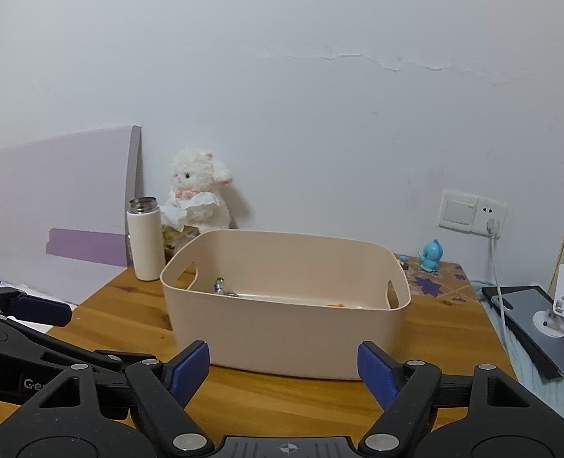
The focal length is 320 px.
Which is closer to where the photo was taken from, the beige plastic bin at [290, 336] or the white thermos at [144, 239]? That's the beige plastic bin.
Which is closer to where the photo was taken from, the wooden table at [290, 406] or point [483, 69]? That's the wooden table at [290, 406].
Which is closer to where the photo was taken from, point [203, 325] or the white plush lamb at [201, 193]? That's point [203, 325].
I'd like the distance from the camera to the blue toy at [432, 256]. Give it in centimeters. Its depth is about 67.0 cm.
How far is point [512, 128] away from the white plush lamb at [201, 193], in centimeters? Straight line: 75.2 cm.
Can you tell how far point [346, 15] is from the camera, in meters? Its depth is about 0.622 m.
